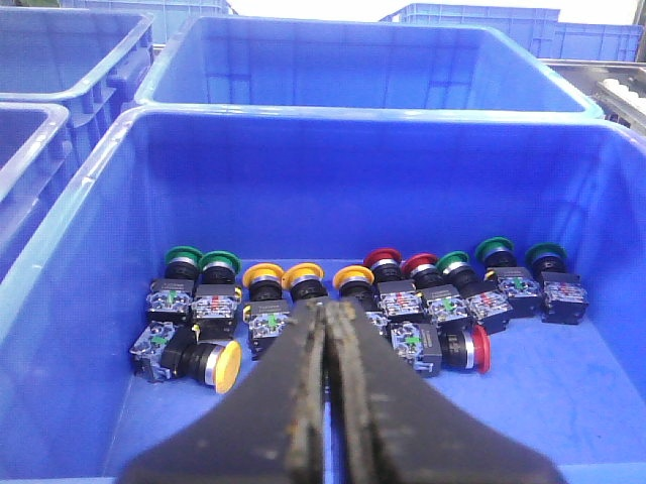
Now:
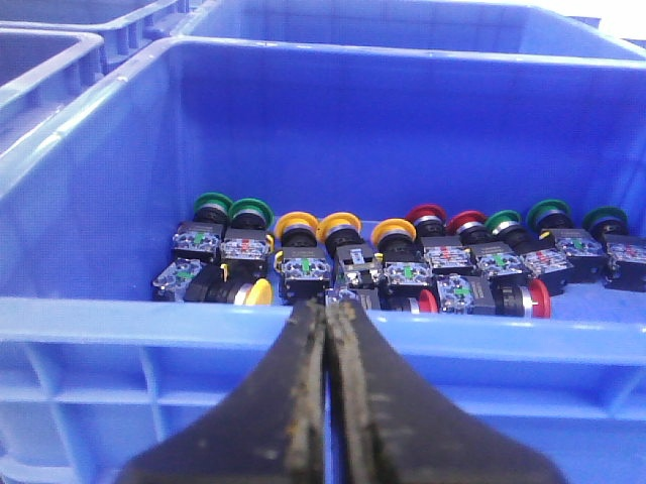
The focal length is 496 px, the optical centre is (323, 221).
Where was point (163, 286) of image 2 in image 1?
[139, 353]
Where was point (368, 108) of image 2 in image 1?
[327, 165]
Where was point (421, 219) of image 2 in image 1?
[378, 263]
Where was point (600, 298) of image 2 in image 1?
[537, 333]
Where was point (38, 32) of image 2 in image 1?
[5, 106]
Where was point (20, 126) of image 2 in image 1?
out of view
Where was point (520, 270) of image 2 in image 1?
[465, 314]
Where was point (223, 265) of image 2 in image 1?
[195, 327]
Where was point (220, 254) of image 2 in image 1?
[192, 314]
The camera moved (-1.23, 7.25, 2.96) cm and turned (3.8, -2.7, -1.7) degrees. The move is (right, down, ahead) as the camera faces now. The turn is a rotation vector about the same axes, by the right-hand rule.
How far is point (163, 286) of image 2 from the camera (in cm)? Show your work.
In image 1: (139, 353)
Lens distortion: small
Without the rotation = (139, 353) rotated by (-3.8, 2.7, 1.7) degrees = (158, 381)
Disparity in y = 381 - 286 = 95 px
Pixels from centre = 381 - 221 = 160 px
Depth = (focal length * move down - pixels from centre * move ahead) / disparity = (496 * 7.25 - 160 * 2.96) / 95 = (3596 - 473.6) / 95 = 3122.4 / 95 = 32.9 cm
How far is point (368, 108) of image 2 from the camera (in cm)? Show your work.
In image 1: (327, 165)
Lens distortion: small
Without the rotation = (327, 165) rotated by (-3.8, 2.7, 1.7) degrees = (351, 199)
Disparity in y = 199 - 108 = 91 px
Pixels from centre = 199 - 221 = -22 px
Depth = (focal length * move down - pixels from centre * move ahead) / disparity = (496 * 7.25 - (-22) * 2.96) / 91 = (3596 - (-65.12)) / 91 = 3661.12 / 91 = 40.2 cm
